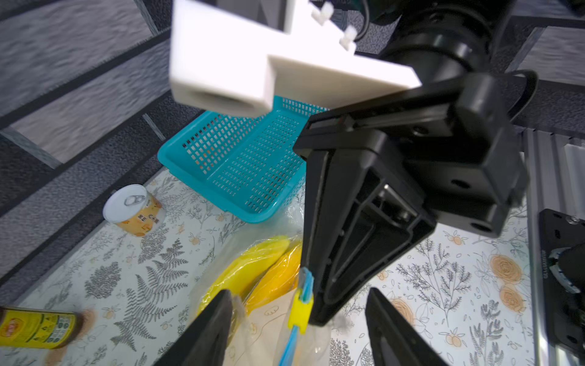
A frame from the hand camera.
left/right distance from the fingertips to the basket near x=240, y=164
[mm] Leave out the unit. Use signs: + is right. -126
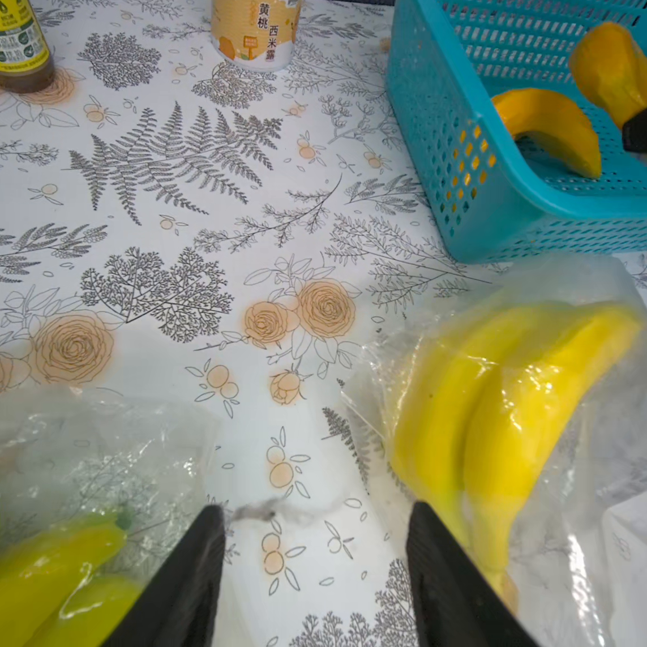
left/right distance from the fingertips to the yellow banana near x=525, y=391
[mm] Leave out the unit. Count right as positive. 89
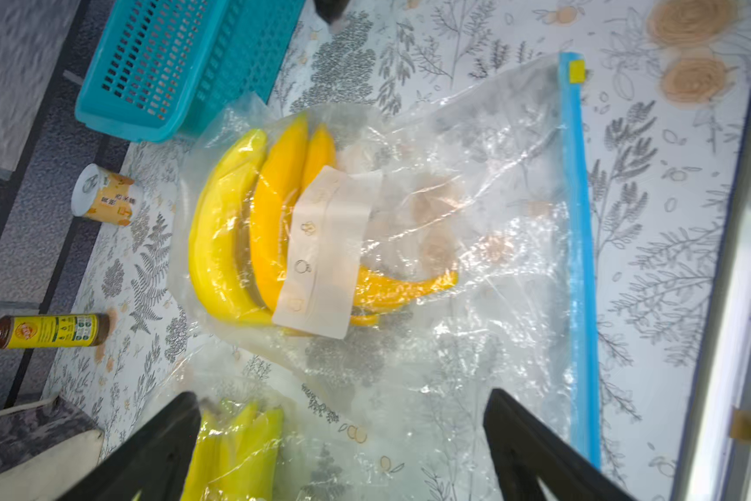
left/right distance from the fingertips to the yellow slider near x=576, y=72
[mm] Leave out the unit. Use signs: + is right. 159
